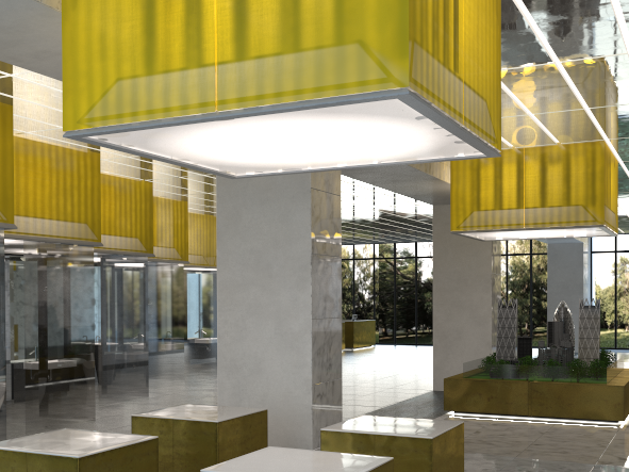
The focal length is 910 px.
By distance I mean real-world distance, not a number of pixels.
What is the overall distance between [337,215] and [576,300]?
3505 cm

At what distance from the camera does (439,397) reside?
998 inches

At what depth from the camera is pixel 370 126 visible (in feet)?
26.8

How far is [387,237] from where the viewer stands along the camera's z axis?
4949cm

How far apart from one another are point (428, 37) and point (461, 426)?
5.71 meters

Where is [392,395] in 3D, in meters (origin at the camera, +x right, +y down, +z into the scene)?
(2.08, 4.42, 25.70)

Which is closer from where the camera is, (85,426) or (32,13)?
(32,13)

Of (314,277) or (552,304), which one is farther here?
(552,304)

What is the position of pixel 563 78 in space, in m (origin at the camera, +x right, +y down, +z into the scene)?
(3.55, -2.27, 14.64)

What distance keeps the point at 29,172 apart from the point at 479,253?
1420 cm

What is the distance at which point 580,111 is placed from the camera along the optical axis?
1726 cm

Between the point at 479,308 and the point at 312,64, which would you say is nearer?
the point at 312,64

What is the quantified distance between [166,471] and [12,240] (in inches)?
340

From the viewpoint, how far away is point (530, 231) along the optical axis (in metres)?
21.8

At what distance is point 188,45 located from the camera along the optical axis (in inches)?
296

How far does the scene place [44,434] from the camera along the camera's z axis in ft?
32.0

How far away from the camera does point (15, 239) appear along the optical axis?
55.2 feet

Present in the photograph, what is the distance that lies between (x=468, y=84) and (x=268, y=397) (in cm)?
711

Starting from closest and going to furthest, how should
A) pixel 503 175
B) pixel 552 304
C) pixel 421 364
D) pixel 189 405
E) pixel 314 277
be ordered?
pixel 189 405 → pixel 314 277 → pixel 503 175 → pixel 421 364 → pixel 552 304

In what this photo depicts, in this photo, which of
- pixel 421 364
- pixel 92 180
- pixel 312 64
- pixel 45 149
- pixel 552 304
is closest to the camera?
pixel 312 64

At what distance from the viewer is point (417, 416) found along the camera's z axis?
21.3 metres

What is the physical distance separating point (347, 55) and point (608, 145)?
15.4 m

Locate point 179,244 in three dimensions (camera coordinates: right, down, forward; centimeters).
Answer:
(-433, 25, 2926)
